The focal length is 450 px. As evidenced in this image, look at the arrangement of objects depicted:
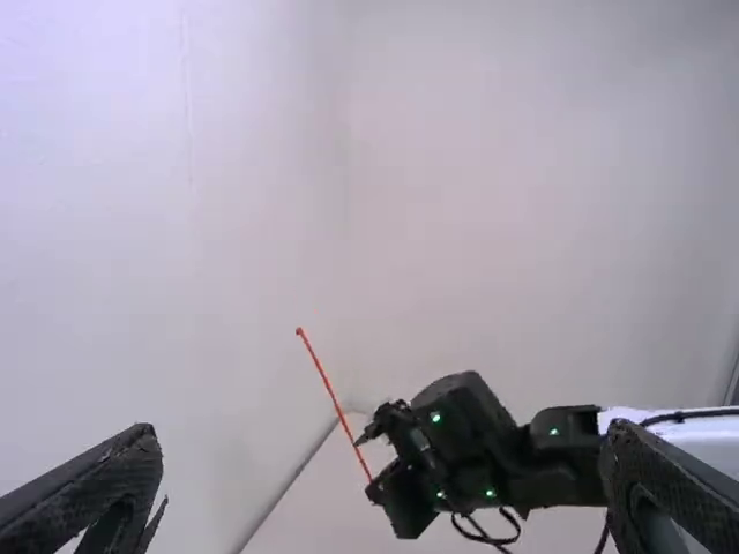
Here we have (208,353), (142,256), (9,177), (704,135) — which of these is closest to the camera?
(9,177)

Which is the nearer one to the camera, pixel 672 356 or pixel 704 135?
pixel 704 135

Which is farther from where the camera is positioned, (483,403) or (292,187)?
(292,187)

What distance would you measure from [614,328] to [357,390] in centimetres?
59.4

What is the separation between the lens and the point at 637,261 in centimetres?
82.9

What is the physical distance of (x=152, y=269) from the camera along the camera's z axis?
1.651 feet

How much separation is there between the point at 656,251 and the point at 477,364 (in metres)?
0.414

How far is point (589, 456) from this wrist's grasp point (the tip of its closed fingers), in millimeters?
325

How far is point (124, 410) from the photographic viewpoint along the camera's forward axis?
0.491 metres

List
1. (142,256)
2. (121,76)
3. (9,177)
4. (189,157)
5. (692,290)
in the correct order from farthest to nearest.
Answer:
(692,290) → (189,157) → (142,256) → (121,76) → (9,177)

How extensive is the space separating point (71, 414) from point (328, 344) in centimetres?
57.6

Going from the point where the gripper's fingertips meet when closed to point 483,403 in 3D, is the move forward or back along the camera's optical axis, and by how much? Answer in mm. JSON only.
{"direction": "forward", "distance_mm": 303}

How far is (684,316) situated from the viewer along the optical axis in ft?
2.721

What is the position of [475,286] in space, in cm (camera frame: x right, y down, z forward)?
(20.0, 1.1, 94.4)

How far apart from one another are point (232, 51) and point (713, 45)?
2.400ft

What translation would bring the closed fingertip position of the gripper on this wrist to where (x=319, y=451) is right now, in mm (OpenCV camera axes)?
(-131, 335, 881)

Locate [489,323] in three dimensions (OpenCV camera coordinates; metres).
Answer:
(0.232, 0.090, 0.957)

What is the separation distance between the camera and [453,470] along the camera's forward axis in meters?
0.411

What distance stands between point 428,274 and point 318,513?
1.678ft

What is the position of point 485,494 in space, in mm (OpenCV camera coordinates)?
(94, 190, 399)

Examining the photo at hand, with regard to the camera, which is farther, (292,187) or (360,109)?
(360,109)

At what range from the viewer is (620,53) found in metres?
0.748

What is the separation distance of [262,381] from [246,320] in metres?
0.127

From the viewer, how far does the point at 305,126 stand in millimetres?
772

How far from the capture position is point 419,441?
0.438 meters

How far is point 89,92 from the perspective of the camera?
0.408m

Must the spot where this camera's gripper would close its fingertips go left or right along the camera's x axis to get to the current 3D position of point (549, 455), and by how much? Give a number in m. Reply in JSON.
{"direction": "right", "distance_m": 0.139}
